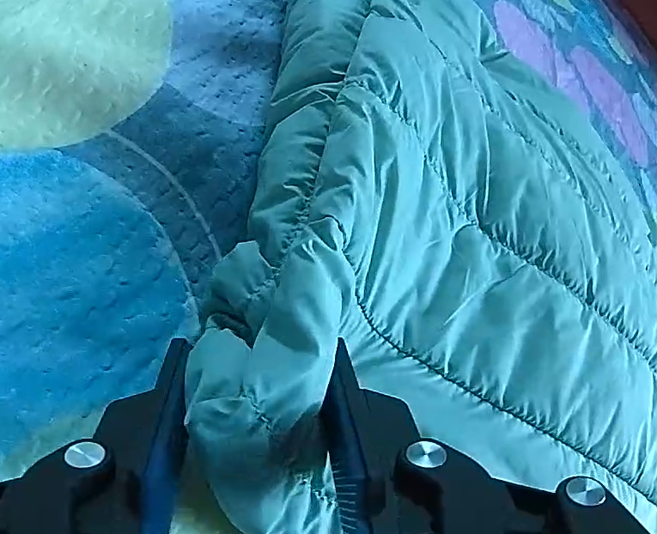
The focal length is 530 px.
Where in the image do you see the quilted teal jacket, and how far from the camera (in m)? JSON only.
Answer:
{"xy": [476, 219], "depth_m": 0.169}

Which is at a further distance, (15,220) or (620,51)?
(620,51)

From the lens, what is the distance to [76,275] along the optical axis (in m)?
0.12

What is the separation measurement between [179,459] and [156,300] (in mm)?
52

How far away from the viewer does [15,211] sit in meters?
0.12

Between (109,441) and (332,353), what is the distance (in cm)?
5.1

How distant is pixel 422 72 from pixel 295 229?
0.265 feet

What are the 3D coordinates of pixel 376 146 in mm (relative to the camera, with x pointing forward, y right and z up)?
(145, 14, 33)

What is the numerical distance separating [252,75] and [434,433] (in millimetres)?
139

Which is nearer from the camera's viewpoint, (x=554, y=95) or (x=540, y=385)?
(x=540, y=385)

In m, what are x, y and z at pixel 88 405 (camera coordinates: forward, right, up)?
(0.114, -0.056, -0.034)

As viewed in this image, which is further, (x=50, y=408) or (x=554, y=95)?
(x=554, y=95)

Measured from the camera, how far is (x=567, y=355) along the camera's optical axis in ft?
0.53

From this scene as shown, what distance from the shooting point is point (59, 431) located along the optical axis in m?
0.11

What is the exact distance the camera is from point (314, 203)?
0.13 m

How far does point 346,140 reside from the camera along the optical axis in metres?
0.14

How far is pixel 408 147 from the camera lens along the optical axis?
0.500ft

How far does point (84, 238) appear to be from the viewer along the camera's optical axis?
128 millimetres
